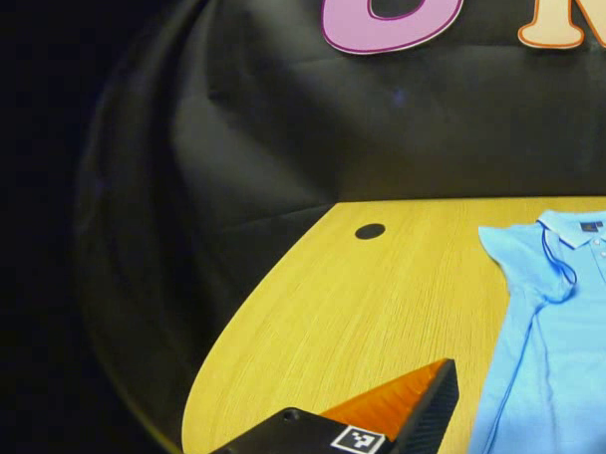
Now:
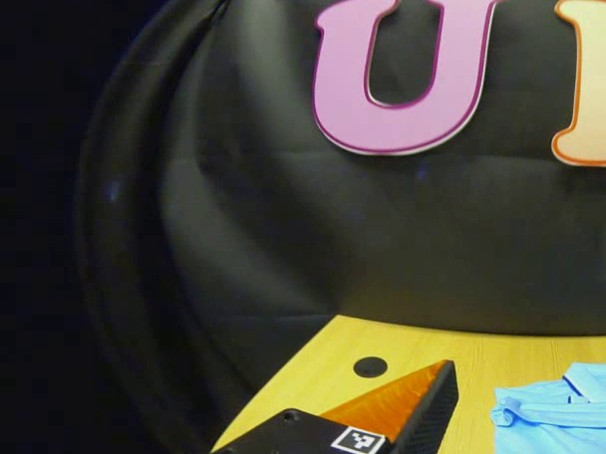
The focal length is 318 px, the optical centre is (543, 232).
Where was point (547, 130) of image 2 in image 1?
[514, 26]
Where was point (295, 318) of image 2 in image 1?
[296, 213]
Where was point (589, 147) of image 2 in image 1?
[547, 35]
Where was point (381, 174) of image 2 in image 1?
[379, 68]
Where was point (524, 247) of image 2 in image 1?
[500, 116]
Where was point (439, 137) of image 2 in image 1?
[428, 35]
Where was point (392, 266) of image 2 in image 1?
[390, 144]
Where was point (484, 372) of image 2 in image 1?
[471, 222]
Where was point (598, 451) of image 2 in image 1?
[570, 265]
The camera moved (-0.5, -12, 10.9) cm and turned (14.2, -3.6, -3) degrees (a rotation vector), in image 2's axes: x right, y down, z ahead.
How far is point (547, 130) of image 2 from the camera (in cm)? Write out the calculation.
In image 1: (514, 26)
Lens distortion: too large to triangulate
Estimated depth ≈ 39.9 cm
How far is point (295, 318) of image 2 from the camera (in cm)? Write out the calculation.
In image 1: (296, 213)
Lens distortion: too large to triangulate
Estimated depth ≈ 43.8 cm
